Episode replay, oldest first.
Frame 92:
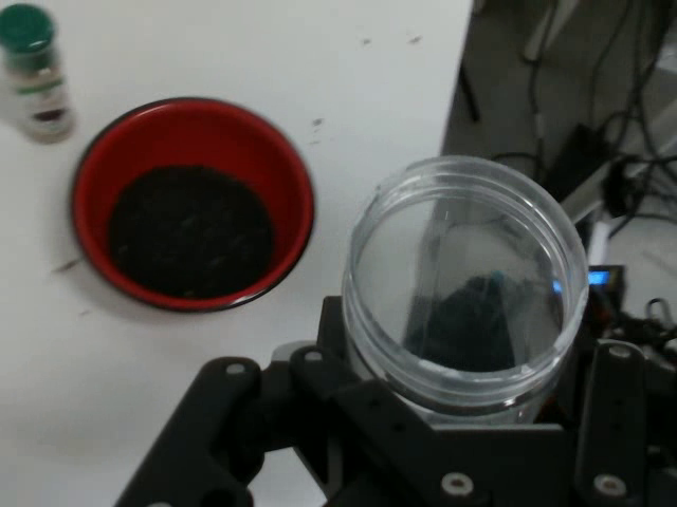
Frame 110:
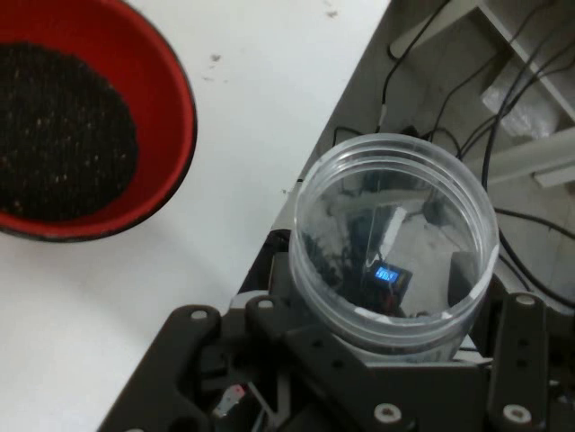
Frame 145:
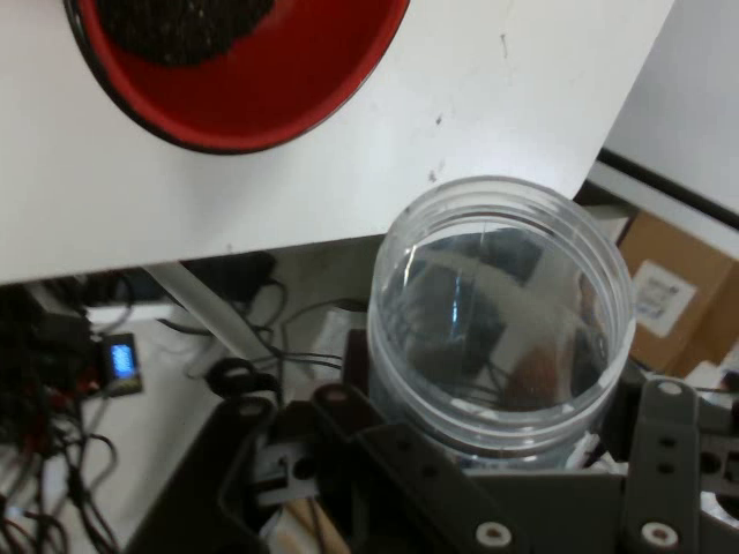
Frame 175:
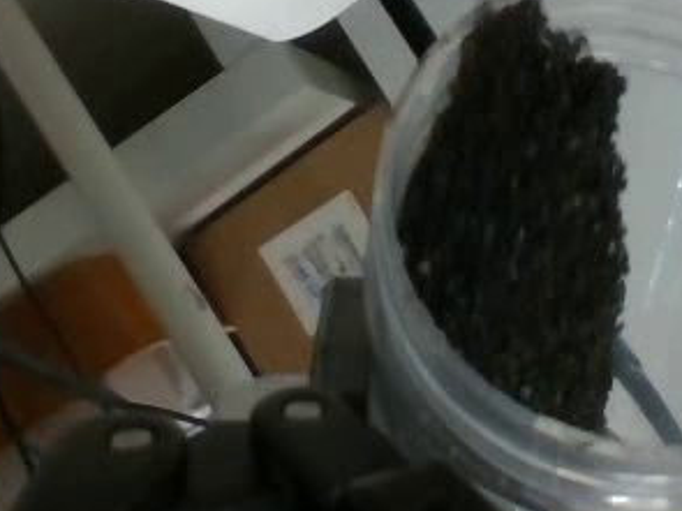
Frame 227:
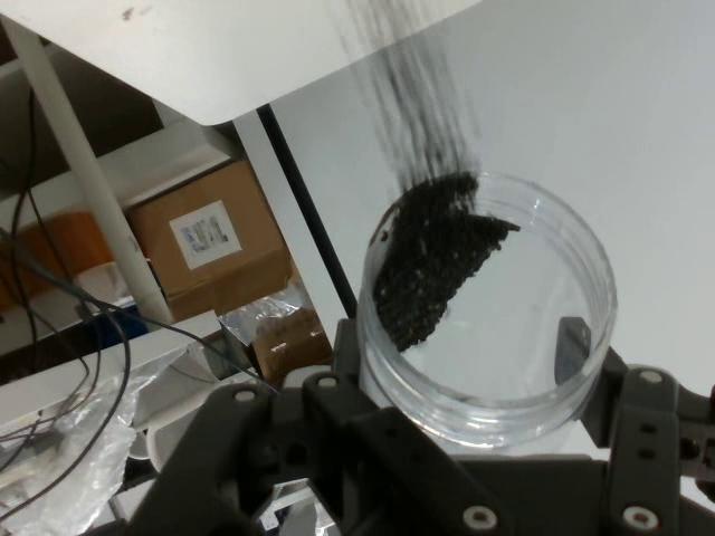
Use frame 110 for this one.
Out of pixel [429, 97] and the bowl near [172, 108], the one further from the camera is pixel [429, 97].
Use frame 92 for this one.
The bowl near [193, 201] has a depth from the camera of 44 centimeters.
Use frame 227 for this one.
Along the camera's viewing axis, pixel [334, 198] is 103 centimeters out.
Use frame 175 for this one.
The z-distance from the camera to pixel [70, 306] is 116 centimeters.
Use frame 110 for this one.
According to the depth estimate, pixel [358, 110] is 120 centimeters from the camera.
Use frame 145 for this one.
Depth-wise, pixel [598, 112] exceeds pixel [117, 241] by 32 centimeters.
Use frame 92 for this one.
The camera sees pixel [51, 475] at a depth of 39 centimeters.
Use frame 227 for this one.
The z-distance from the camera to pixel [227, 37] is 48 centimeters.
